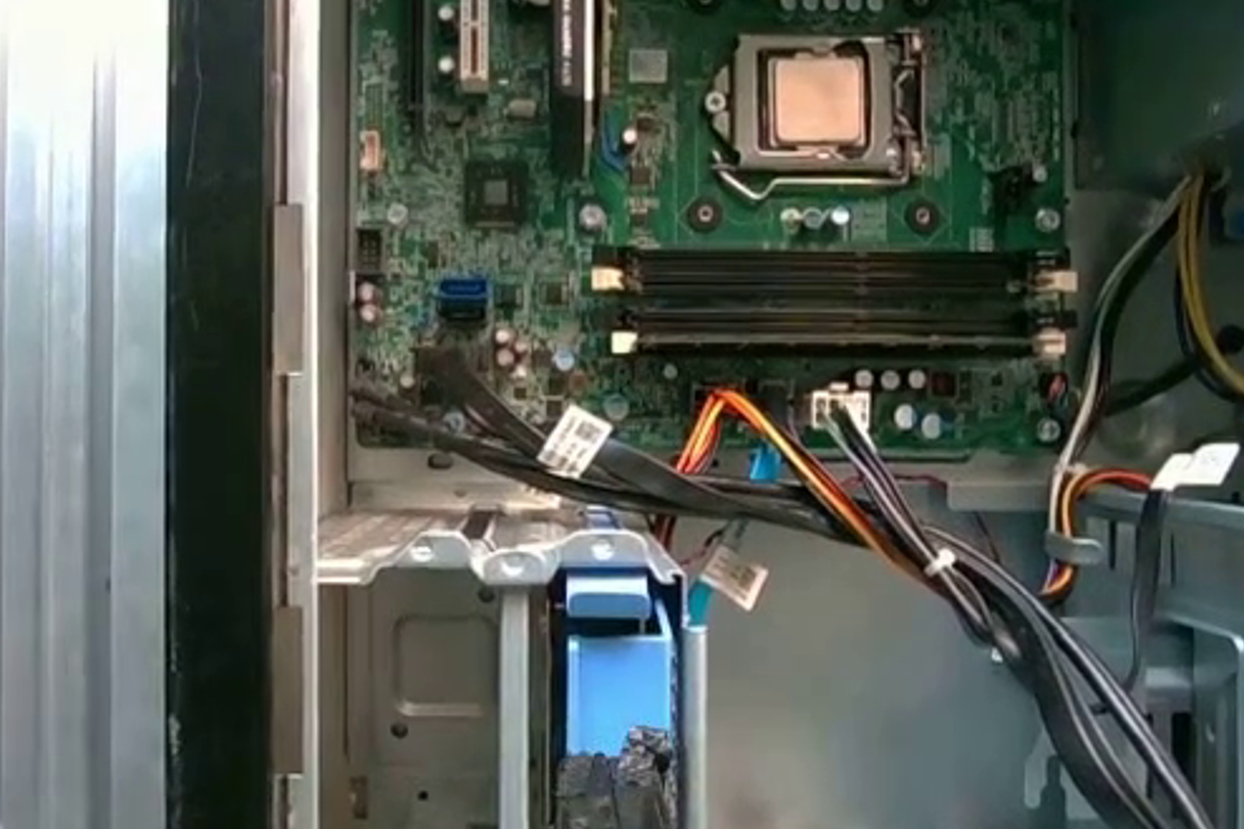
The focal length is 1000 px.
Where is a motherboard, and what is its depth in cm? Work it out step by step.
Location: (708, 54)
Opposite edges: (358, 123), (1061, 123)
Apparent span = 1061 − 358 = 703 px
Real span ≈ 24.1 cm
Depth = focal length × real span / apparent span = 1000 × 24.1 / 703 = 34.3 cm
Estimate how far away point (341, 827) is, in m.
0.322
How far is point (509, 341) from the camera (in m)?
0.329
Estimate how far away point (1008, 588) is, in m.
0.280
